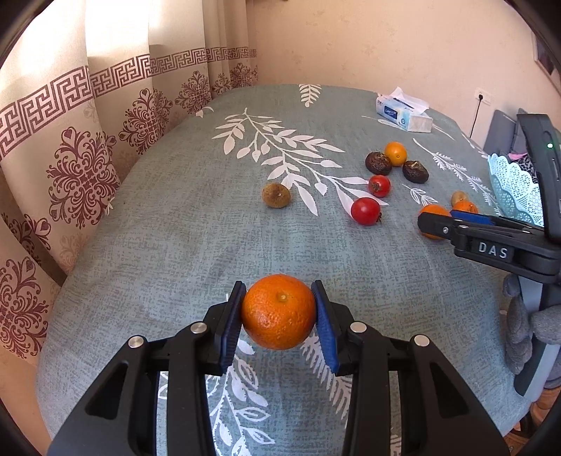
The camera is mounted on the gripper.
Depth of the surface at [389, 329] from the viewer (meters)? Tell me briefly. Measured from the camera, the surface at [389, 329] is 0.130 meters away.
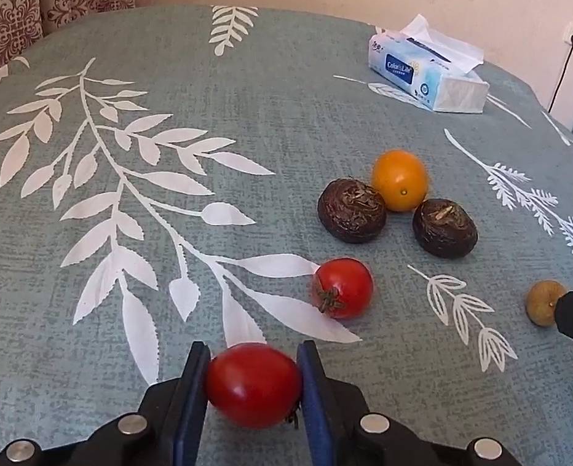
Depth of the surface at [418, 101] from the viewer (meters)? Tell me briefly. Measured from the camera, the surface at [418, 101] is 0.373 meters away.
